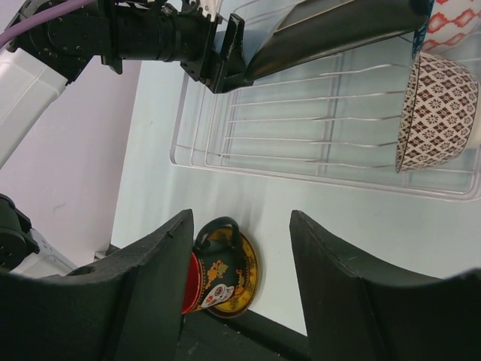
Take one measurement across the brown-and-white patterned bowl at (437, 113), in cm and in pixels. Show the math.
Real span: about 9.6 cm
Edge pixels: (427, 167), (449, 60)
Span in the image = sqrt((449 - 427)^2 + (167 - 60)^2) = 109 px
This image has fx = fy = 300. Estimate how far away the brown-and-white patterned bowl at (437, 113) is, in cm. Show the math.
Depth = focal length * real span / span in the image = 300 * 9.6 / 109 = 26.4 cm
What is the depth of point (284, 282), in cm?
43.5
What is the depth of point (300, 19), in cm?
32.0
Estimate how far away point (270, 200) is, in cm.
47.2
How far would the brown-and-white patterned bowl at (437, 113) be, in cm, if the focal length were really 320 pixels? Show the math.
Depth = focal length * real span / span in the image = 320 * 9.6 / 109 = 28.2 cm
